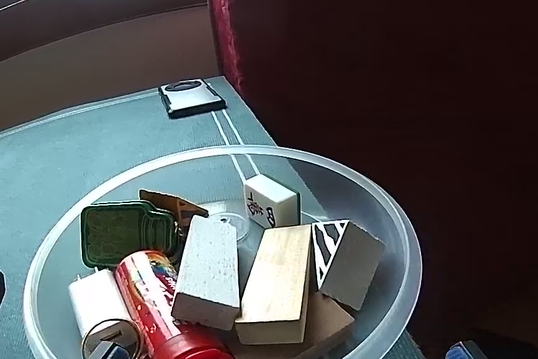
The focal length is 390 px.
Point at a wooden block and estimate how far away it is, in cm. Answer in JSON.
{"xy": [274, 299], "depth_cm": 17.9}
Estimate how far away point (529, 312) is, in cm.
101.1
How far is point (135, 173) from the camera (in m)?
0.28
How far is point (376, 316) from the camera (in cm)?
19.6
